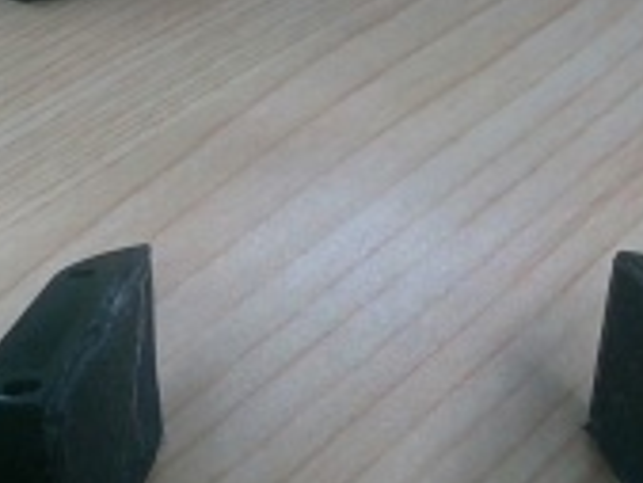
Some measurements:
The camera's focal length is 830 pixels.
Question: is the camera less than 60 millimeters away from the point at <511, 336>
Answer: No.

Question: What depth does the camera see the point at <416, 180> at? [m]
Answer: ~0.125 meters.

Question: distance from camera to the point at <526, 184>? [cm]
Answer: ~12.5 centimeters.

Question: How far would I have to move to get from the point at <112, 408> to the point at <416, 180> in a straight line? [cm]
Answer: ~6.4 centimeters.

